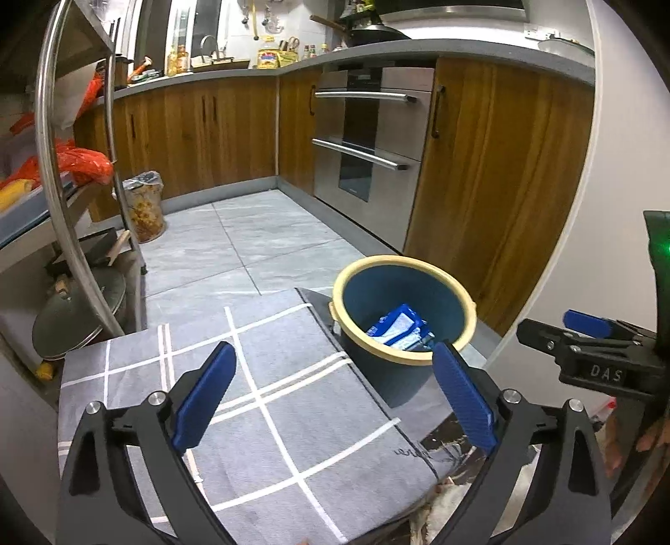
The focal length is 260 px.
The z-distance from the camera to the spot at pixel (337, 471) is 23.0 cm.
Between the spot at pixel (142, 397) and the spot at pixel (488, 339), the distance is 79.6 cm.
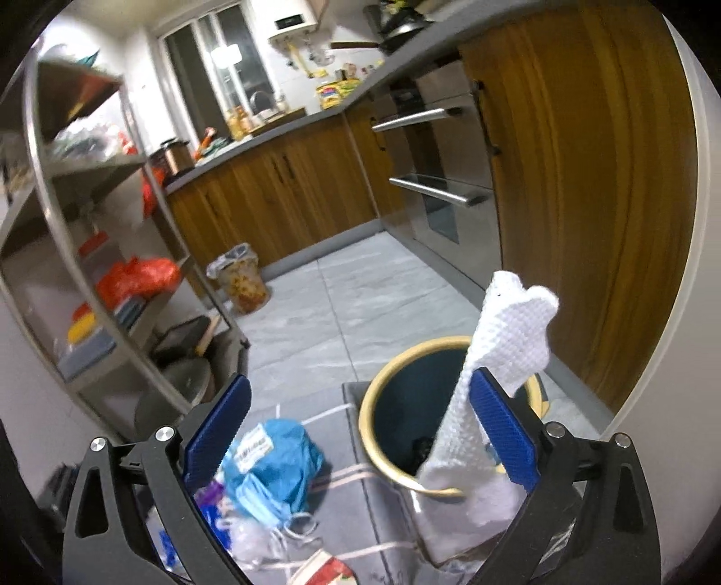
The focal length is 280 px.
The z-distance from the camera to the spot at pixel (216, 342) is 100.4 cm.
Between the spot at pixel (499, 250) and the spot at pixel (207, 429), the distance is 65.8 cm.
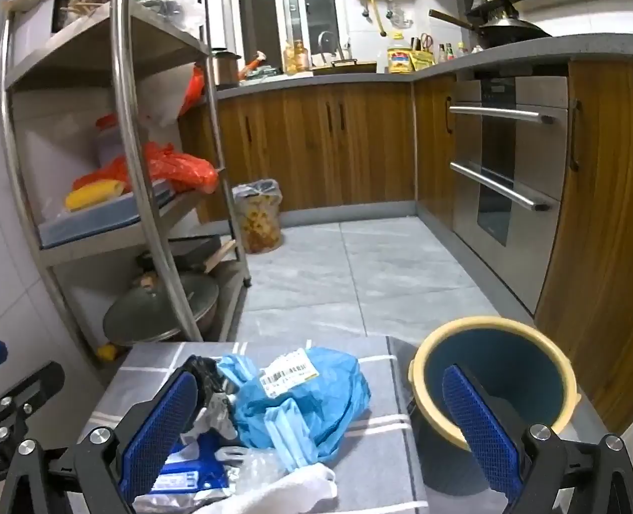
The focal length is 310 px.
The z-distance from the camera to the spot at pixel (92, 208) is 46.2 cm.
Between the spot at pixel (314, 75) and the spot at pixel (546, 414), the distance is 156.7 cm.
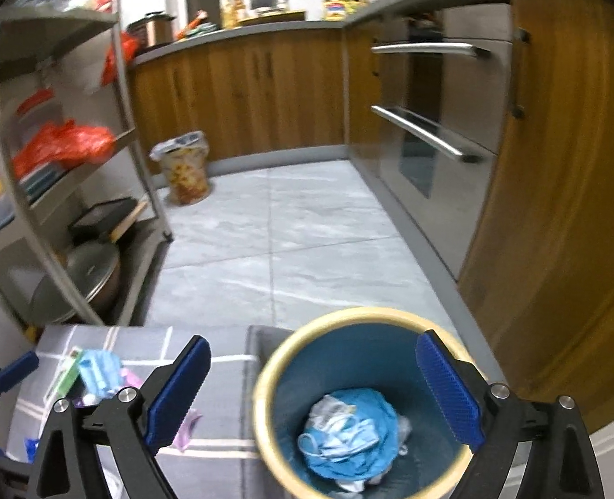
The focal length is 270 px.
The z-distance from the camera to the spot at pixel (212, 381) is 30.8 cm.
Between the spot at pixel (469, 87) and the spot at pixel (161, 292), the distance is 97.0 cm.
